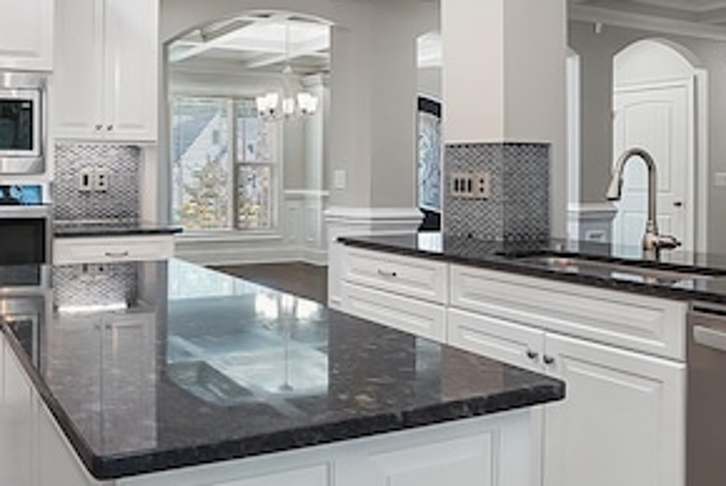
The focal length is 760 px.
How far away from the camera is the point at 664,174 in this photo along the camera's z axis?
25.2 ft

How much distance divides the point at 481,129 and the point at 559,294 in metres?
1.14

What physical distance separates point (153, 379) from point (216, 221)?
857cm

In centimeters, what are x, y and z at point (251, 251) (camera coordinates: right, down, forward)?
(-145, 10, 956)

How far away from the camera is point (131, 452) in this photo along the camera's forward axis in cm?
86

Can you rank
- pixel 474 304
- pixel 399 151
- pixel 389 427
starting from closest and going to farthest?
pixel 389 427, pixel 474 304, pixel 399 151

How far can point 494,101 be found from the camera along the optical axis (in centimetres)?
346

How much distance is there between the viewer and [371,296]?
136 inches

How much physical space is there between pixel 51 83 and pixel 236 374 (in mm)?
2802

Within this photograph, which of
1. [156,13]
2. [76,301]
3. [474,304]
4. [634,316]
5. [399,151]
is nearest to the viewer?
[76,301]

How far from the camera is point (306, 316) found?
1.66m

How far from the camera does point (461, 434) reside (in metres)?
1.23

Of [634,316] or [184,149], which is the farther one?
[184,149]

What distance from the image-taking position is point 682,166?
7.55 metres

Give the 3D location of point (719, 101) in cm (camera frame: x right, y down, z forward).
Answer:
(312, -132, 750)

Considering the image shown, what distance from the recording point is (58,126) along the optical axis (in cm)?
377

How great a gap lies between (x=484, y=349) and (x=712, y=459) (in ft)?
2.62

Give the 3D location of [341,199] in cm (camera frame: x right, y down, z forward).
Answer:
(-17, -31, 527)

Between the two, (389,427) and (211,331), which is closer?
(389,427)

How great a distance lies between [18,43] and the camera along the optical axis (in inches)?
131

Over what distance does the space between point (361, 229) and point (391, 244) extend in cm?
182

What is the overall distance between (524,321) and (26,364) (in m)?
1.86
